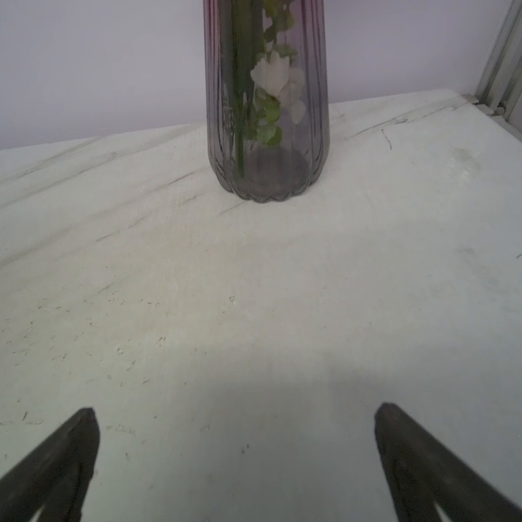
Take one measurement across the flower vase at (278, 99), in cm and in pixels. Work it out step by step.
Real size ~ 9.1 cm
Edge pixels: (206, 101), (327, 98)
Size in pixels = sqrt((327 - 206)**2 + (101 - 98)**2) = 121 px
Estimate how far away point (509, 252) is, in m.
0.187
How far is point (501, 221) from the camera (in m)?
0.204
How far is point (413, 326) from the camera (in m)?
0.163
